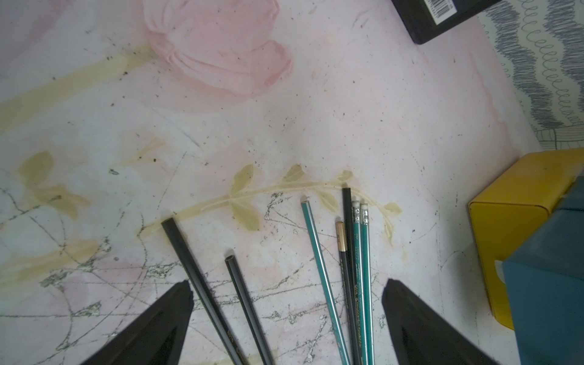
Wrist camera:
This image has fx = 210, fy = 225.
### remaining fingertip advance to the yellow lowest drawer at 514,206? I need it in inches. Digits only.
5.5

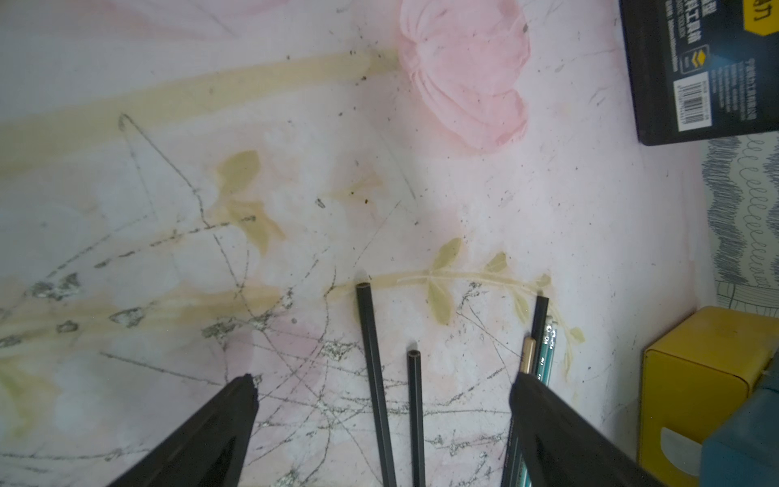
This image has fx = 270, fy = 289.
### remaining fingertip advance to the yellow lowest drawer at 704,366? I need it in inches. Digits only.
4.8

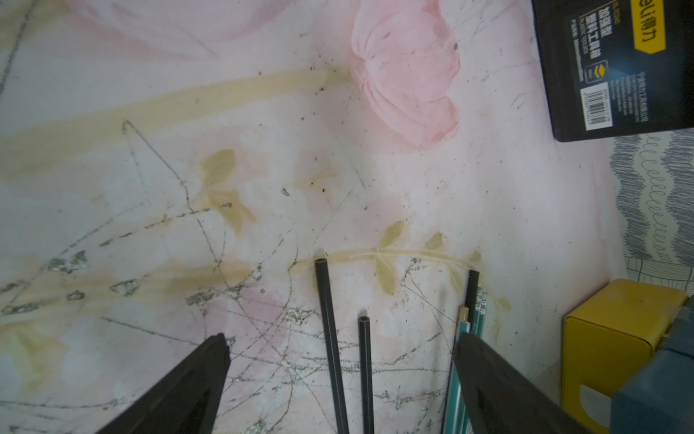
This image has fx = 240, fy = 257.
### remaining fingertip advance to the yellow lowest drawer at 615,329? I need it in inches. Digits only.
5.1

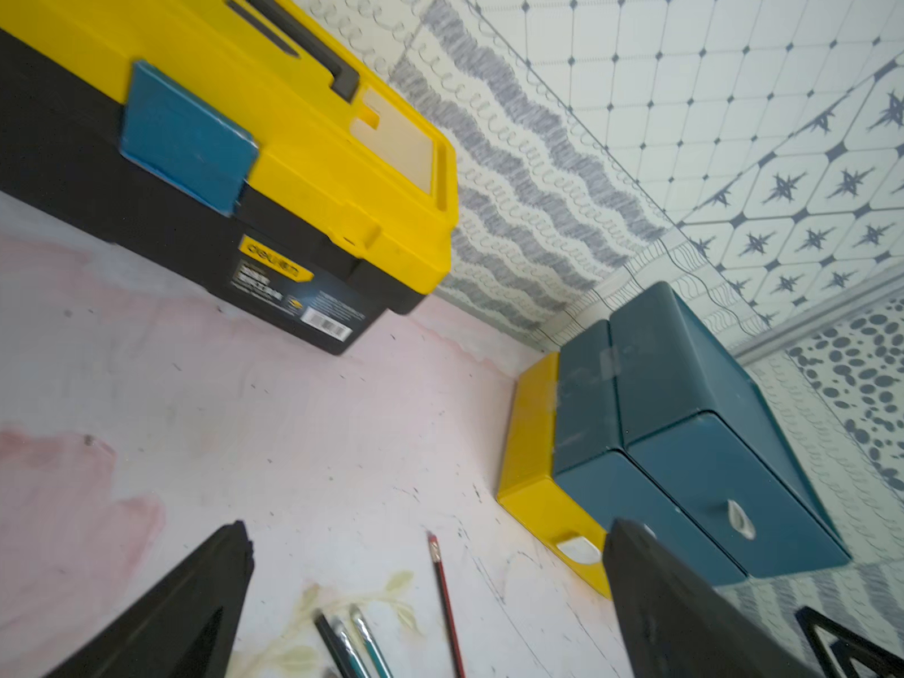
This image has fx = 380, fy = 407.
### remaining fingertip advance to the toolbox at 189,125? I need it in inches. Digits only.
6.9

